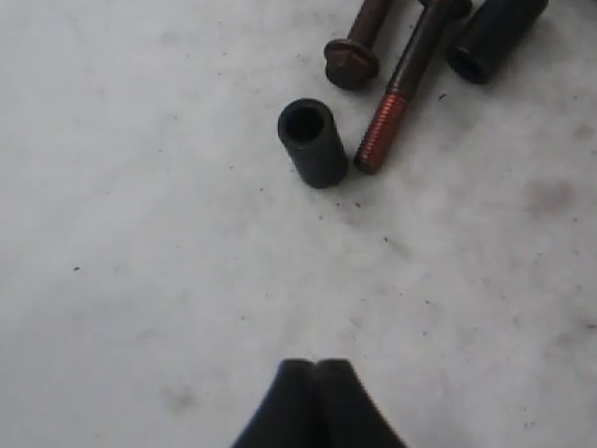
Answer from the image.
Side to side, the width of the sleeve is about 1.7 cm.
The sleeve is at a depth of 18.9 cm.
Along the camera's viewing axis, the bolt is 21.6 cm out.
